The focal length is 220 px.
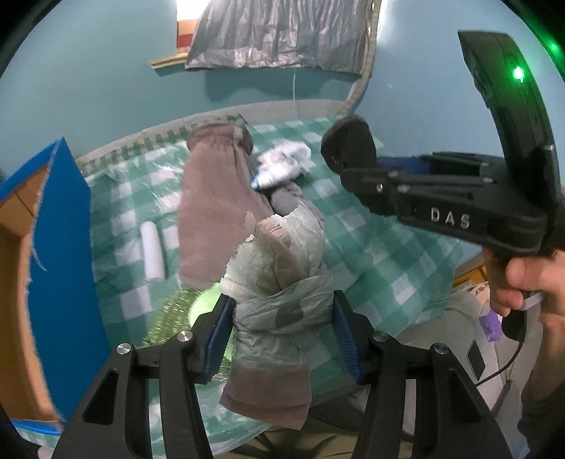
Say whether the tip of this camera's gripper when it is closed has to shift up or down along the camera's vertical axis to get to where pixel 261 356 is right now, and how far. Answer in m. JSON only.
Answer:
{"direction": "down", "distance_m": 0.021}

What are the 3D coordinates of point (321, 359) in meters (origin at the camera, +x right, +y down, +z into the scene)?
(0.038, 0.115, 0.180)

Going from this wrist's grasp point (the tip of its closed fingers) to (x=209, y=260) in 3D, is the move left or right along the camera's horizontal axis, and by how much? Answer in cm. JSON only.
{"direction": "left", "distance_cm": 6.2}

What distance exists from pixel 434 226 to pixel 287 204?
16.9cm

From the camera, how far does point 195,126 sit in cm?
86.1

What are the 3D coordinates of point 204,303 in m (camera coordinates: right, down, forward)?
(-0.065, 0.056, 0.170)

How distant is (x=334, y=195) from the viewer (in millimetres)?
296

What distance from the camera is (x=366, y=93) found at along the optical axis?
39.55 inches

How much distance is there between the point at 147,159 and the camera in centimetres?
28.1

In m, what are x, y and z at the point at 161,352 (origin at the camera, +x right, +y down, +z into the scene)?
(-0.043, 0.041, 0.062)

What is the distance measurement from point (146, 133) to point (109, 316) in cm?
93.8

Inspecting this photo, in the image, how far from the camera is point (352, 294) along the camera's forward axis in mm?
219

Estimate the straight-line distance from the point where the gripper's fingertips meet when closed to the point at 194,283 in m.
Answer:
0.091

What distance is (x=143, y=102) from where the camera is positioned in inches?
25.59

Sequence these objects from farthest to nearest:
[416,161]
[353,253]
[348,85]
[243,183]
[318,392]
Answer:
1. [348,85]
2. [353,253]
3. [243,183]
4. [318,392]
5. [416,161]

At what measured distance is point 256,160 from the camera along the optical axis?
31.0cm

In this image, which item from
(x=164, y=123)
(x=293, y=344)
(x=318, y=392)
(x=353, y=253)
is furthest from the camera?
(x=164, y=123)

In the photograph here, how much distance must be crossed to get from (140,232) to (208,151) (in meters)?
0.124

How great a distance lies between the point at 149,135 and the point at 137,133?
0.201 ft

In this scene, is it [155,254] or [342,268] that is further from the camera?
[342,268]

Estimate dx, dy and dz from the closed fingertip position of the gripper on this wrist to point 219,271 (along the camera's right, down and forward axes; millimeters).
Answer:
(-52, -6, 48)

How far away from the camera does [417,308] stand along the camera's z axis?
0.220m

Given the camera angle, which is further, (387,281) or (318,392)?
(387,281)

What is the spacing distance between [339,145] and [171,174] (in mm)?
232

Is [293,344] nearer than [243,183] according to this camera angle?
Yes

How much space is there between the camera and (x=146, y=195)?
0.809 ft

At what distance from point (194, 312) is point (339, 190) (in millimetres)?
249
